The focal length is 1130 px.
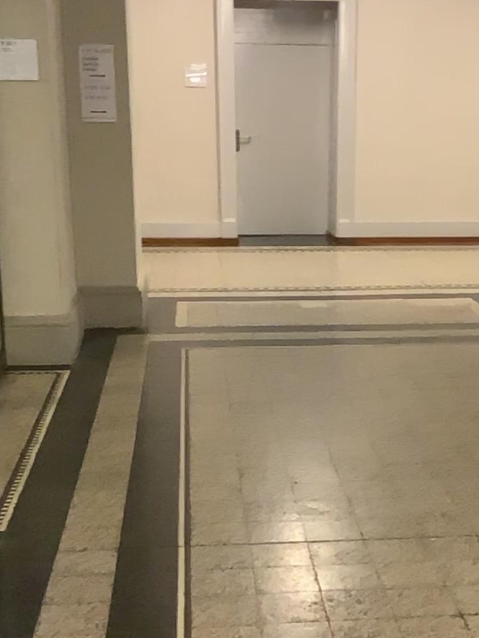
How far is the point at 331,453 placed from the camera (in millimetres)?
4765

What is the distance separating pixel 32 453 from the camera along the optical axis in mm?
4705

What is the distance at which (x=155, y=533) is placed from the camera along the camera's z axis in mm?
3920

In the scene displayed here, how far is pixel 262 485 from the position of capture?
440 centimetres

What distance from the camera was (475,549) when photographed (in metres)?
3.75
